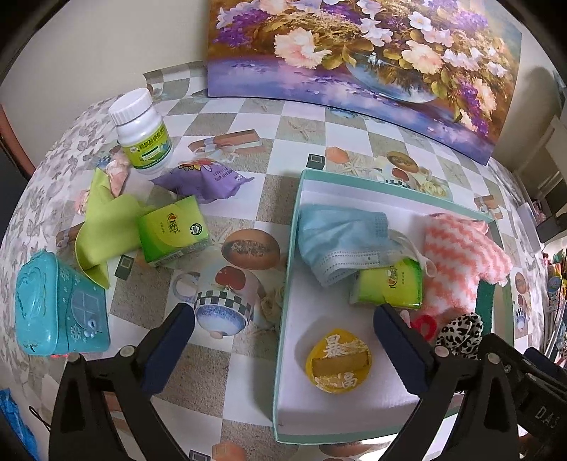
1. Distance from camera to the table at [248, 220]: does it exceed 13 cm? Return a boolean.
true
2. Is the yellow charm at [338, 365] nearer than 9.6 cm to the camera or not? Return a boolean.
false
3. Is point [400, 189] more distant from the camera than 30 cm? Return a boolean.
false
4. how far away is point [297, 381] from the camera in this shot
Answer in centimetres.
14.7 cm
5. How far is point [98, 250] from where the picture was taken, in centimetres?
16.0 cm
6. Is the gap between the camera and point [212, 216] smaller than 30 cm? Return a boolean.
true
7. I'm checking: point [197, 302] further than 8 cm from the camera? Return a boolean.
true
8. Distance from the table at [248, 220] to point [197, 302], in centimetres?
9.0 cm
